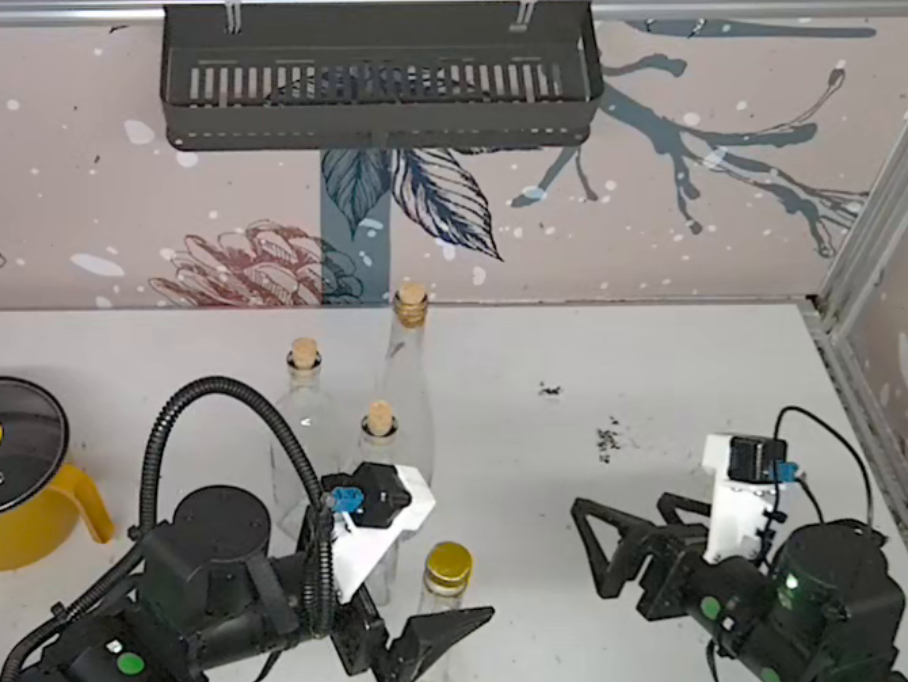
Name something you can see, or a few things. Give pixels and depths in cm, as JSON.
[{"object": "black hanging wire shelf", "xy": [228, 86], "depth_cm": 94.9}]
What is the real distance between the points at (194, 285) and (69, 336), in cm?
16.8
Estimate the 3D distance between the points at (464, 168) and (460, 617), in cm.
64.2
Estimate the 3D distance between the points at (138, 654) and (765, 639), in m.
0.41
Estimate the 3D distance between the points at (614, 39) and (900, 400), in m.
0.54
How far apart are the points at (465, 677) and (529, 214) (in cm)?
59.2
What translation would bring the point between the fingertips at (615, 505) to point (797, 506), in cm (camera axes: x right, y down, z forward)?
8.6, -1.3, -12.2
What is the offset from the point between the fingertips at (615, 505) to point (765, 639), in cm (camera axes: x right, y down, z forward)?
5.6, 7.3, -14.1
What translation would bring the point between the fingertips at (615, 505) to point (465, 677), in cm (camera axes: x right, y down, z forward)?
-11.7, 14.6, 2.6
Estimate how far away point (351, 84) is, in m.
1.07
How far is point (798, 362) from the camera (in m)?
1.21
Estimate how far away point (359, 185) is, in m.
1.15
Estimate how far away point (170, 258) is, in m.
1.22
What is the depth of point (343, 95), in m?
1.07
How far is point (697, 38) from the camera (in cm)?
100.7
